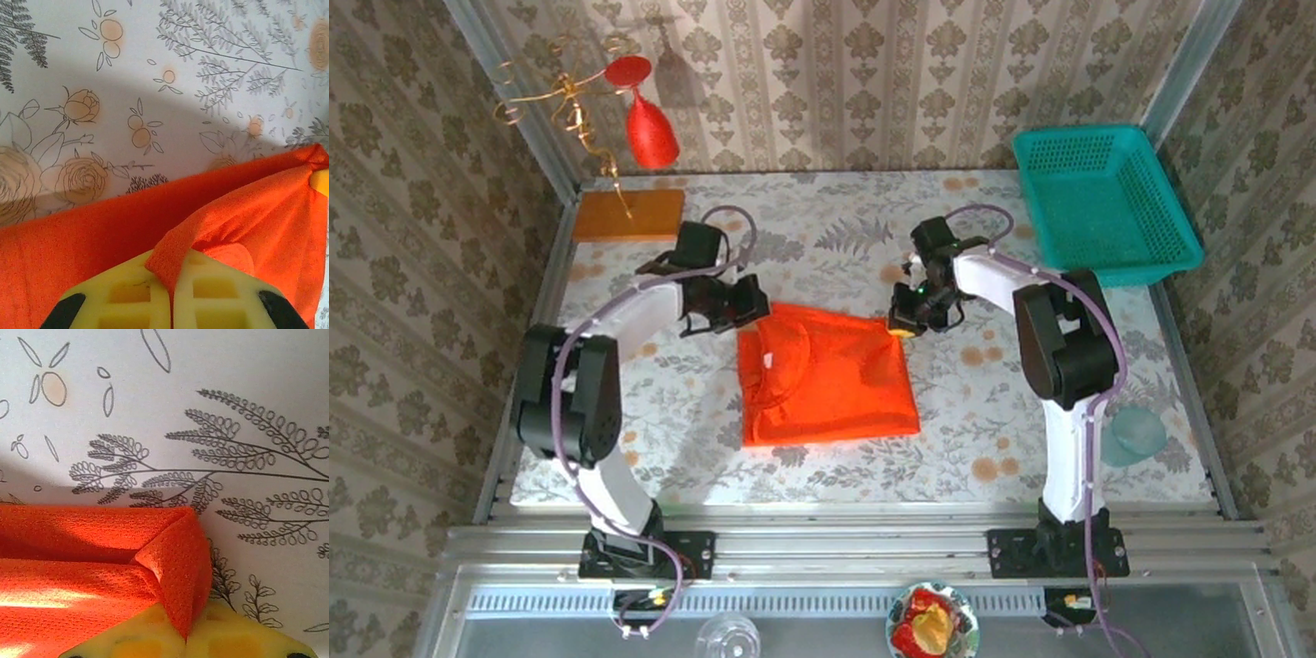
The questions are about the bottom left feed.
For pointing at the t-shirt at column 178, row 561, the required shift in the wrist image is up.
